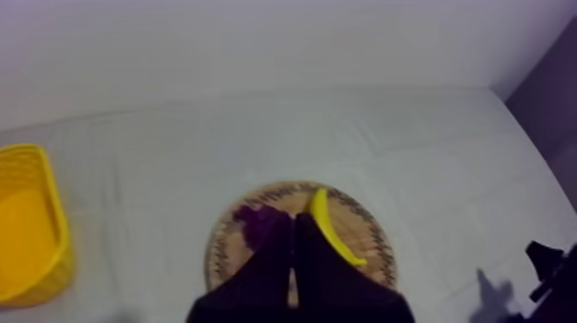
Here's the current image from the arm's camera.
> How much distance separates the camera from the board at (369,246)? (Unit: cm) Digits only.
59.6
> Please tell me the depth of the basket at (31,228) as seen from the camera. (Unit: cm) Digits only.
42.2
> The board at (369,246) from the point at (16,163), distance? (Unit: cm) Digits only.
63.4
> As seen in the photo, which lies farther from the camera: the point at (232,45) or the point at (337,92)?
point at (337,92)
